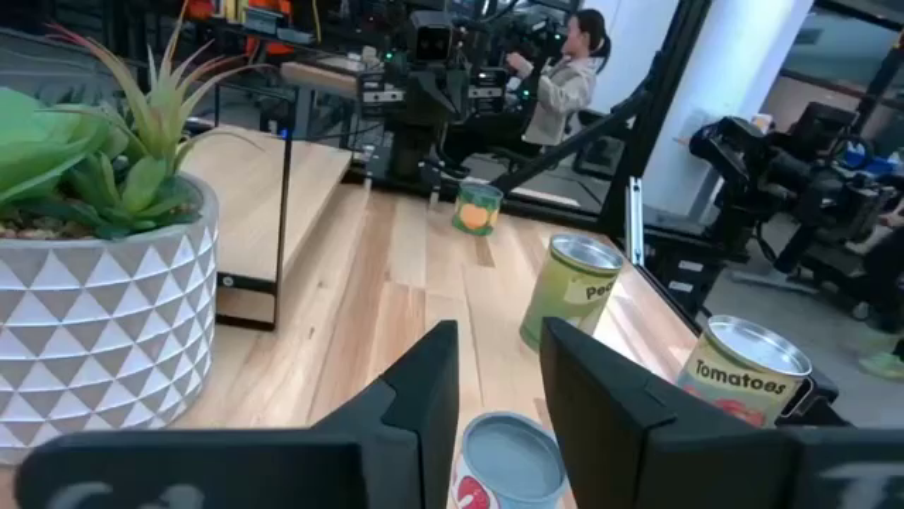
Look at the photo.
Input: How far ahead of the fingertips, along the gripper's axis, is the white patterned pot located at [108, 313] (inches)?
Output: 3.4 in
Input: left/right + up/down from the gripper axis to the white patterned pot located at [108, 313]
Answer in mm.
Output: 168 mm left, 37 mm down
